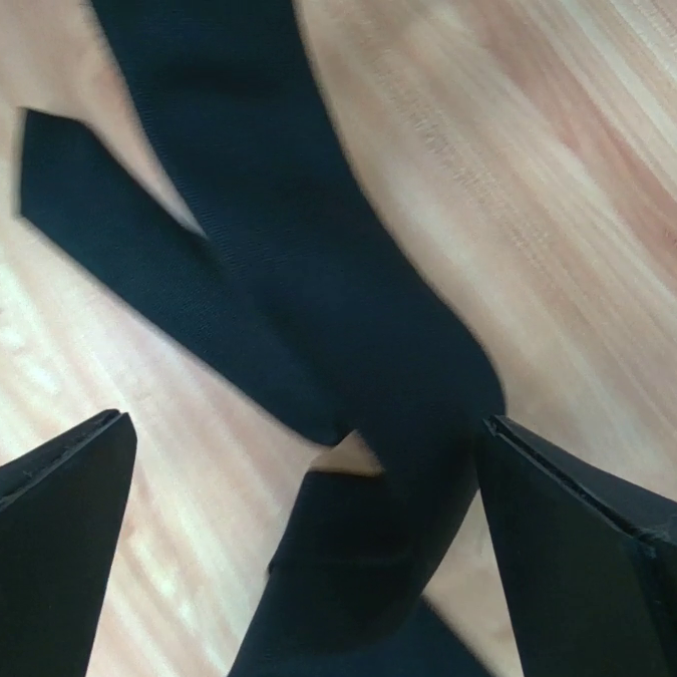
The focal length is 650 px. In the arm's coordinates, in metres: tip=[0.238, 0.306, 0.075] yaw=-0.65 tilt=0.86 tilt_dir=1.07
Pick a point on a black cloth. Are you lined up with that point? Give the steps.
Black cloth: pixel (354, 332)
Going straight down, the gripper lands at: (332, 409)
Offset right in the image: about 0.007 m
Offset up in the image: about 0.024 m
Image right, in the arm's axes = (cos(yaw), sin(yaw)) = (cos(-0.65), sin(-0.65)) = (0.796, -0.605)
Image up, in the arm's axes = (-sin(yaw), cos(yaw)) = (0.605, 0.796)
Move = offset right * image right + offset up * image up = 0.007 * (0.796, -0.605) + 0.024 * (0.605, 0.796) = (0.020, 0.015) m
New position = tip + move = (0.238, 0.306) + (0.020, 0.015) = (0.258, 0.321) m
Distance to move = sqrt(0.020^2 + 0.015^2) = 0.025 m
Lined up (within 0.02 m)? 0.025 >= 0.02, so no
